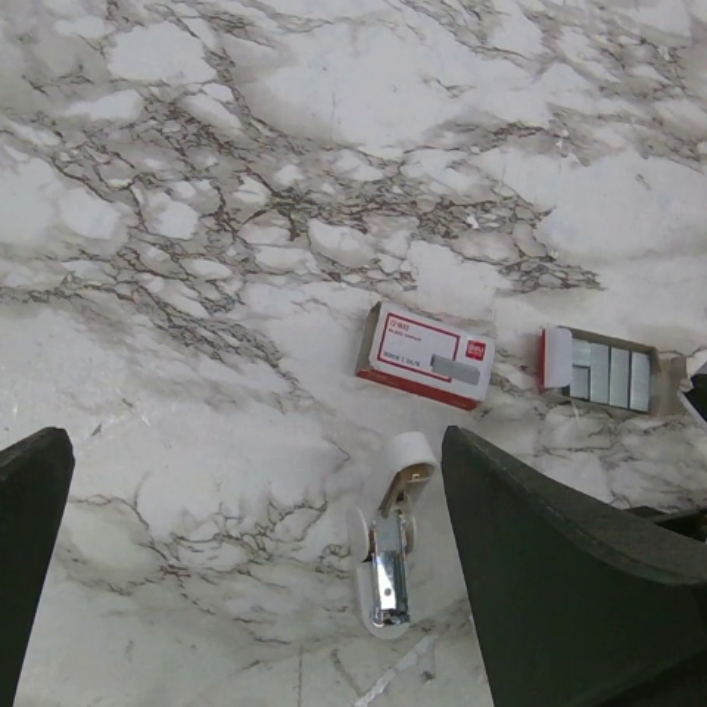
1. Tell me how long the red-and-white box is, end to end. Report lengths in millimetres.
Measured end to end, the red-and-white box is approximately 71 mm.
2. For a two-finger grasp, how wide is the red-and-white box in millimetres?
The width across the red-and-white box works out to 41 mm.
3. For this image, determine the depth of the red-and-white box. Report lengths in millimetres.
The estimated depth of the red-and-white box from the camera is 335 mm.
